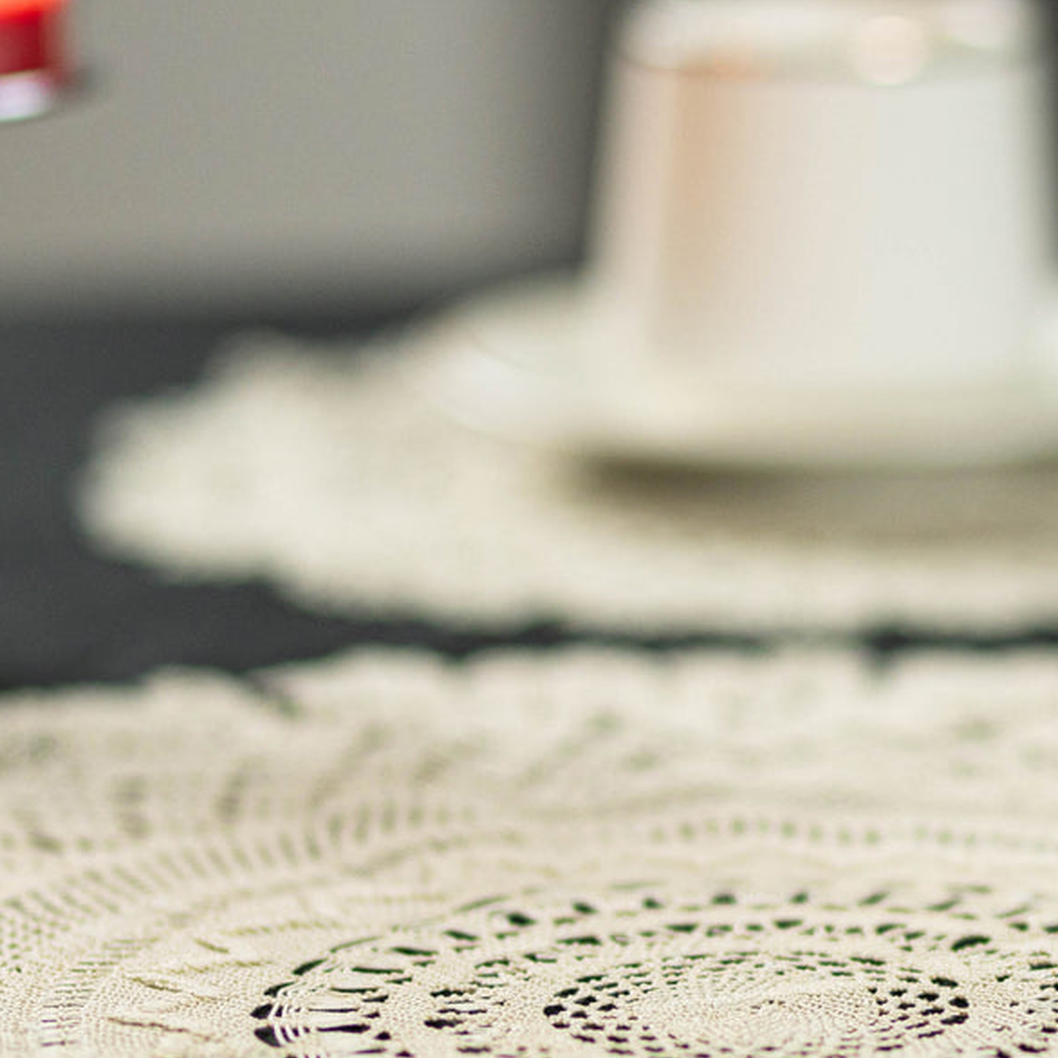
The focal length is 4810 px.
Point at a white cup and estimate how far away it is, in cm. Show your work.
Location: (829, 183)
Opposite edges: (593, 257), (1053, 116)
Span in the image = √((1053 - 593)² + (257 - 116)²) = 481 px
Real span ≈ 8.8 cm
Depth = focal length · real span / span in the image = 4810 · 8.8 / 481 = 88.0 cm
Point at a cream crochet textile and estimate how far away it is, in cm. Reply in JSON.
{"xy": [836, 551], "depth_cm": 85.8}
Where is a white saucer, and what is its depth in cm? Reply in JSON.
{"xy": [818, 428], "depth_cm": 86.4}
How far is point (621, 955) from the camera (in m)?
0.68
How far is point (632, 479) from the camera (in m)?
0.90
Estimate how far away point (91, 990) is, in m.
0.67
